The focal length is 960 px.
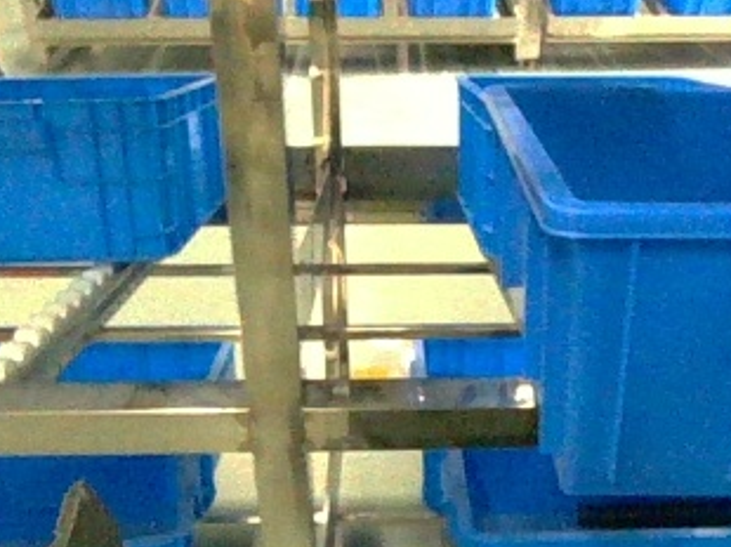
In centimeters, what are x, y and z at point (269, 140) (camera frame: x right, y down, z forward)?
(-5.6, -8.0, 58.3)

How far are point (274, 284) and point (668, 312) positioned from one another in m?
0.255

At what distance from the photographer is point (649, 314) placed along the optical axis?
0.484 m

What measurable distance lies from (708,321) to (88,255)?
0.682 metres

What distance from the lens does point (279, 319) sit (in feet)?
2.069

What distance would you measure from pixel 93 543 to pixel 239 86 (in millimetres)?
496

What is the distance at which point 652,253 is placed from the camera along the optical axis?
0.472 m

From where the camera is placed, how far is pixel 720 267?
0.472m

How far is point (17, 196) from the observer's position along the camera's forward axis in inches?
38.29

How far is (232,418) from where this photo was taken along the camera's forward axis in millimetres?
667

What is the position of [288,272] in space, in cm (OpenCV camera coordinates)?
(-4.8, 0.0, 61.9)

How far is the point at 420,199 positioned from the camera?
4.509 feet

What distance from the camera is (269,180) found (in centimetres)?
59.2

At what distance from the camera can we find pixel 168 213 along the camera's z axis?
992mm

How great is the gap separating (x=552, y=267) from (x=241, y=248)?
20.8 cm

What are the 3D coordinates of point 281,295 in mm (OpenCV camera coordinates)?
(-53, 15, 625)
